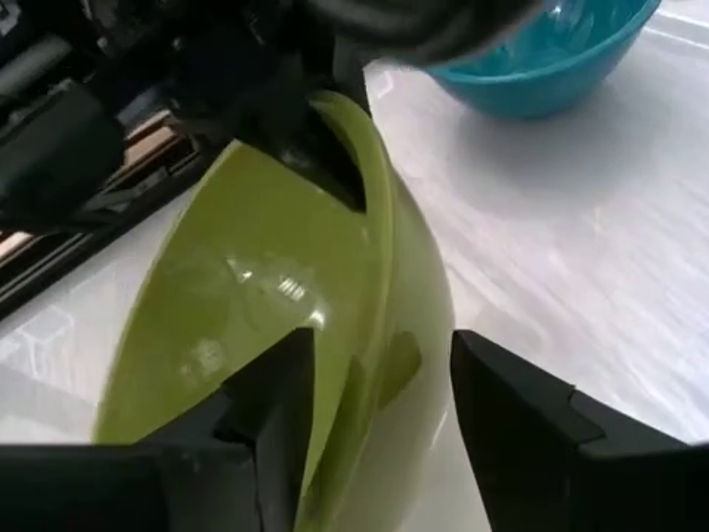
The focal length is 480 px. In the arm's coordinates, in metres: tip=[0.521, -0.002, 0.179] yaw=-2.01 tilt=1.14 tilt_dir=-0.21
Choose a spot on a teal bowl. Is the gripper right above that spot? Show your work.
Teal bowl: at (526, 80)
Spot straight below the gripper: (513, 528)
Offset right in the picture ~ 0.080 m
Offset up in the picture ~ 0.241 m
Picture right, in the arm's axes = (cos(yaw), sin(yaw)) = (cos(-2.01), sin(-2.01)) = (-0.425, -0.905)
Picture up, in the arm's axes = (-sin(yaw), cos(yaw)) = (0.905, -0.425)
Move = offset right * picture right + offset up * picture up = 0.080 * (-0.425, -0.905) + 0.241 * (0.905, -0.425) = (0.184, -0.175) m
Target = tip + move = (0.521, -0.002) + (0.184, -0.175) = (0.705, -0.177) m
Length of the move = sqrt(0.184**2 + (-0.175)**2) = 0.254 m
Lined up (within 0.02 m)? 0.254 >= 0.02, so no
